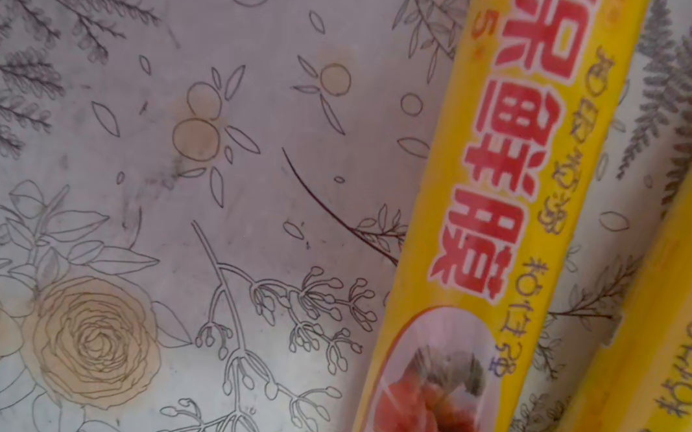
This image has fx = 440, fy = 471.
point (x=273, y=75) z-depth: 12.9 centimeters
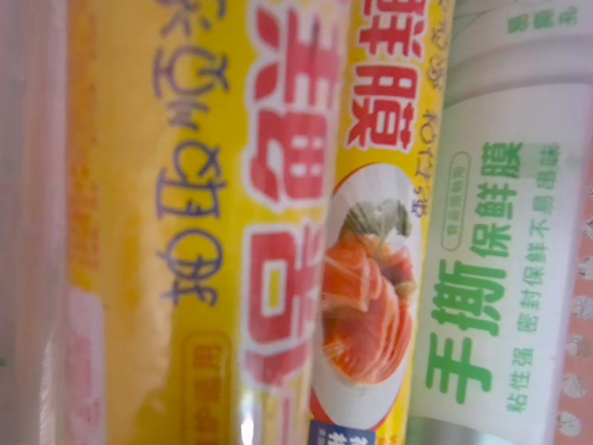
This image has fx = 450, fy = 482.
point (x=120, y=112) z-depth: 4.6 centimeters
